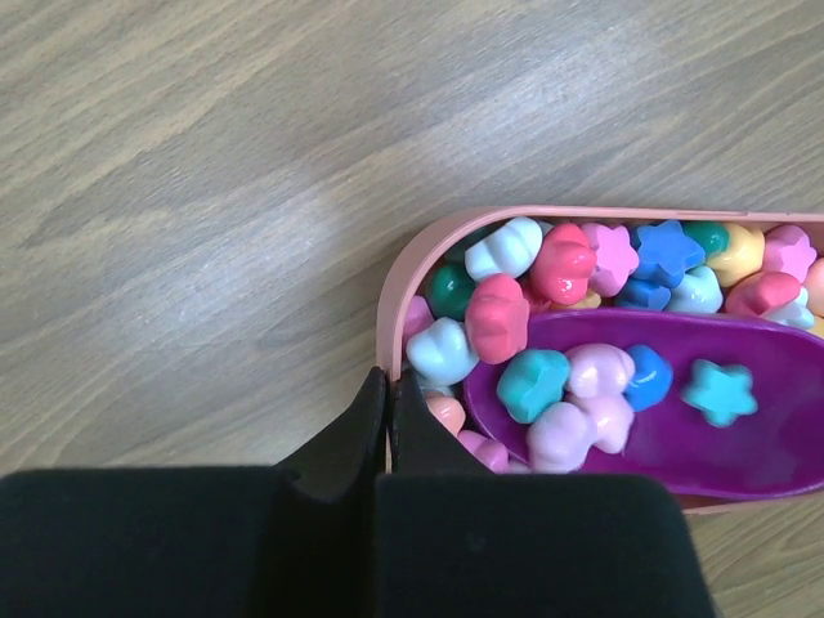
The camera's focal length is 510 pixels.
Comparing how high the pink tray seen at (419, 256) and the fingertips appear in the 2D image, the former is higher.
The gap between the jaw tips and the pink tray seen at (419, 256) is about 3.6 cm.
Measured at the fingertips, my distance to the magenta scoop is 12.6 cm.
